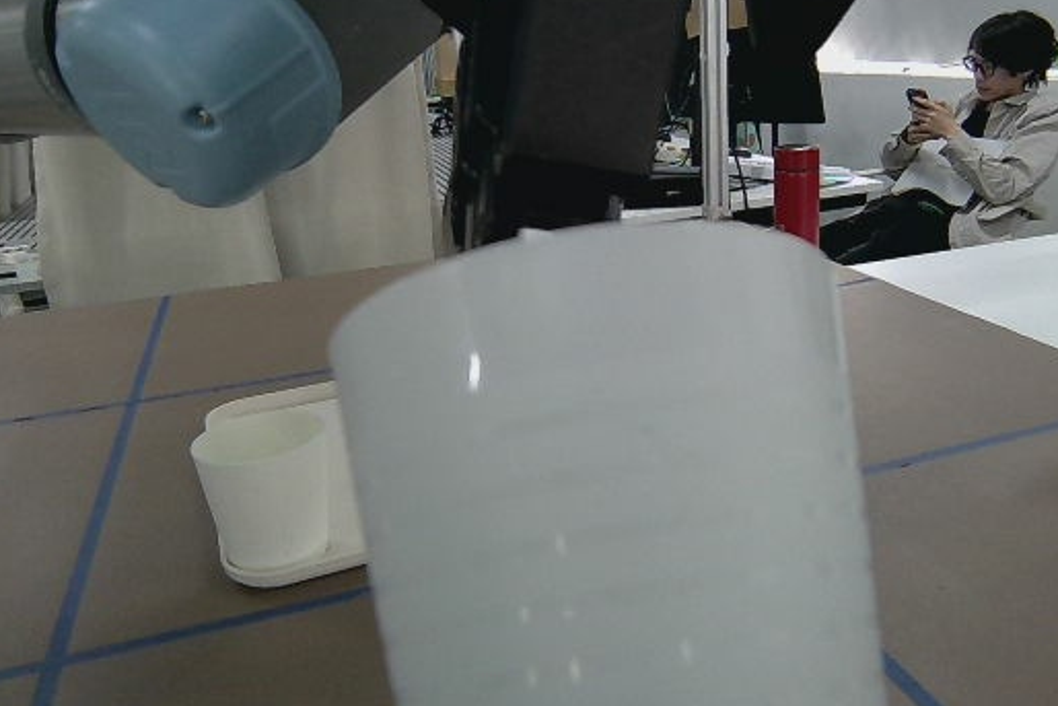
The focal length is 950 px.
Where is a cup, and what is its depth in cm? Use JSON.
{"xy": [626, 542], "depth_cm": 13.2}
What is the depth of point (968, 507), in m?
0.608
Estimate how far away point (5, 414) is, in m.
0.859
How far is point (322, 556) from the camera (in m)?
0.581
